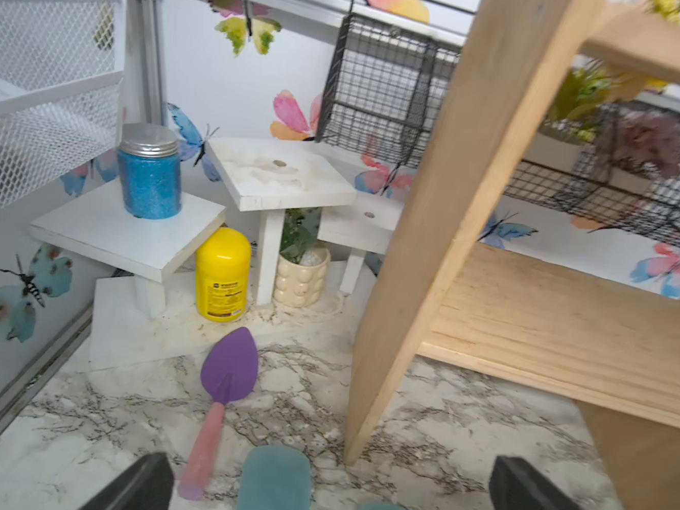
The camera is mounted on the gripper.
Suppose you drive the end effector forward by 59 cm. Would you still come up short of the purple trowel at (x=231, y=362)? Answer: nope
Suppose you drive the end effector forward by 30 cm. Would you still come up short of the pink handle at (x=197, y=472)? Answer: nope
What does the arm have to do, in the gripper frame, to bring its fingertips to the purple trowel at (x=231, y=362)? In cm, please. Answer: 13.1 cm left, 21.5 cm down and 30.1 cm forward
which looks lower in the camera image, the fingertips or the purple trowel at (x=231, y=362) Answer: the fingertips
